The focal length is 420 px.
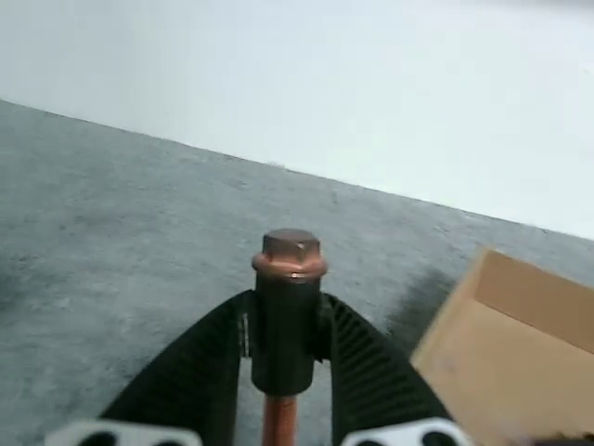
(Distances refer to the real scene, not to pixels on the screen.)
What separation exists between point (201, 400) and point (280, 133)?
42.1cm

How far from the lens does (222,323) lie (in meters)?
0.108

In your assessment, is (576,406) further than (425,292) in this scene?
No

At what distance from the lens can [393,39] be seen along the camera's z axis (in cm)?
40.2

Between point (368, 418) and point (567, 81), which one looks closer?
point (368, 418)

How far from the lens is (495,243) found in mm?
406

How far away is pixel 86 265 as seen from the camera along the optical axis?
31.3cm

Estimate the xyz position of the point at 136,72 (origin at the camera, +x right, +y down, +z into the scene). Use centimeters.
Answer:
(-20.3, -17.9, 49.8)

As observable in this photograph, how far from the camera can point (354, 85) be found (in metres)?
0.433

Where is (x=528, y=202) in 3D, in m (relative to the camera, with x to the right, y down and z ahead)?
(0.229, -0.022, 0.436)

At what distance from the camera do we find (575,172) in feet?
1.345

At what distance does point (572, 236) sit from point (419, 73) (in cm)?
23.1

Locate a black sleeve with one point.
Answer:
(286,345)

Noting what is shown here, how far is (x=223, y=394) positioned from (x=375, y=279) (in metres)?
0.259

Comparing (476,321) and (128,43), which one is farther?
(128,43)

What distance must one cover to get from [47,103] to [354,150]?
1.360 ft

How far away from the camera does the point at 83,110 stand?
0.546 metres

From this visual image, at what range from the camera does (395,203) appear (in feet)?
1.486
